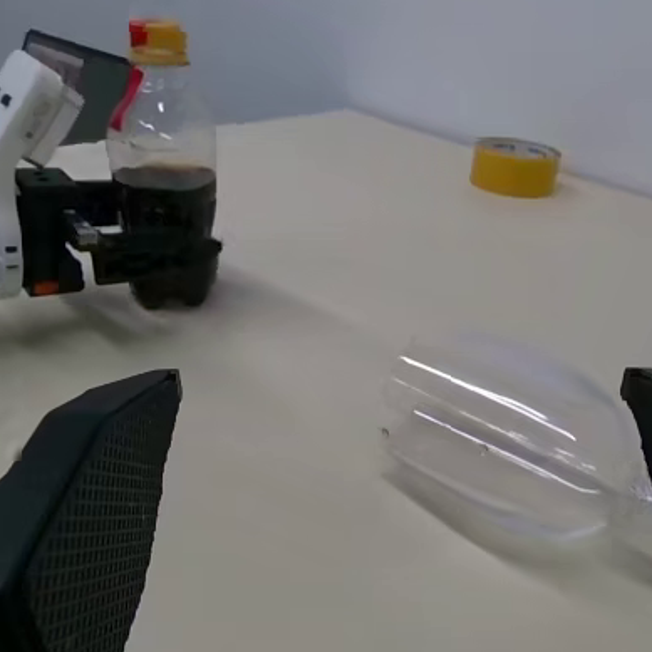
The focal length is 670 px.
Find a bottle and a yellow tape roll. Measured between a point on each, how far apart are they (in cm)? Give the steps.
Bottle: pixel (163, 134), depth ≈ 36.1 cm
Yellow tape roll: pixel (520, 168), depth ≈ 63.1 cm
Offset in the image plane ≈ 27.3 cm
Depth offset = 63.1 - 36.1 = 27.0 cm
Total distance = √(offset in the image plane² + depth offset²) = √(27.3² + 27.0²) = 38.4 cm
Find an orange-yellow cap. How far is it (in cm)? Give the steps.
Pixel: (160, 41)
Opposite edges: (131, 41), (186, 41)
Apparent size = 186 - 131 = 55 px
Physical size ≈ 3.0 cm
Distance from the camera = focal length · physical size / apparent size = 670 · 3.0 / 55 = 36.5 cm
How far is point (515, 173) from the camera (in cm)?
63.3
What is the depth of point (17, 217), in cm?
33.2
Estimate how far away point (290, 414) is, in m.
0.323
